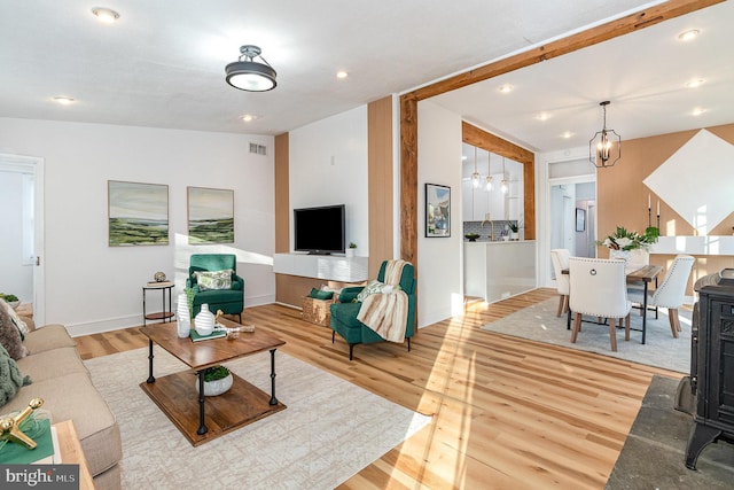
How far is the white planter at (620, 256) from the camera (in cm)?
450.8
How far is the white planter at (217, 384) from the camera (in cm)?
264.6
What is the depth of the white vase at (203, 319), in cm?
272.1
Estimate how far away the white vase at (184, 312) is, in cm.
274.6
